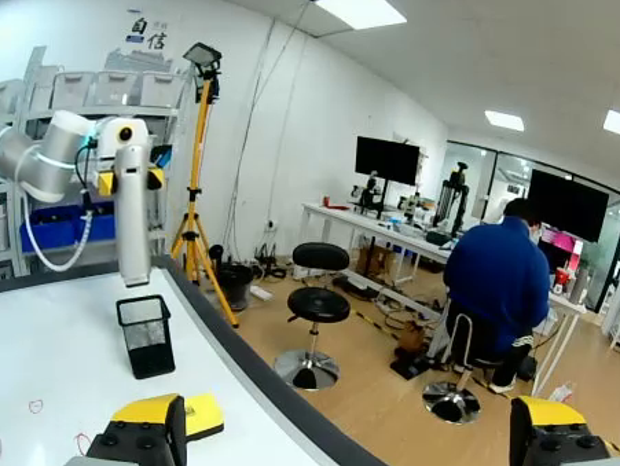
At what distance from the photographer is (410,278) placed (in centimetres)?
340.4

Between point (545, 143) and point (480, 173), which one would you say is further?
point (480, 173)

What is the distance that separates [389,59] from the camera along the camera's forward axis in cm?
304.8

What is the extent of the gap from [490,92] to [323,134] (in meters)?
2.267

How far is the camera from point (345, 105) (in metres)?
3.424

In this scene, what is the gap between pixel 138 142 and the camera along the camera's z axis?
387mm

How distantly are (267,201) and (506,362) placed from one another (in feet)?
8.635

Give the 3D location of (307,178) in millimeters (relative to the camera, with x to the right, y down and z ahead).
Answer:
(-40, -644, 3358)

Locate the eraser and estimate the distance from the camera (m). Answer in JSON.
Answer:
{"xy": [197, 418], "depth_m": 0.273}

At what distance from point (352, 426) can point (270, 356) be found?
0.670 m

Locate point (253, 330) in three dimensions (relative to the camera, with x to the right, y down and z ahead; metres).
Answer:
(-0.395, 0.648, 1.866)

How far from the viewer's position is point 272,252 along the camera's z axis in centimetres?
328.8

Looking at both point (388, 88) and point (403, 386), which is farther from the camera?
point (388, 88)

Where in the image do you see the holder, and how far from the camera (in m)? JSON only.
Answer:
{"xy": [146, 336], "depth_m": 0.338}

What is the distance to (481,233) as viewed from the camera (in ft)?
3.691

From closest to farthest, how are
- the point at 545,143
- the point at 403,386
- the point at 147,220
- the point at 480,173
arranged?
1. the point at 147,220
2. the point at 403,386
3. the point at 545,143
4. the point at 480,173

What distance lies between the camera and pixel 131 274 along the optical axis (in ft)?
1.122

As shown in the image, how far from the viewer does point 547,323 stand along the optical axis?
2248 mm

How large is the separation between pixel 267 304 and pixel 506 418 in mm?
1926
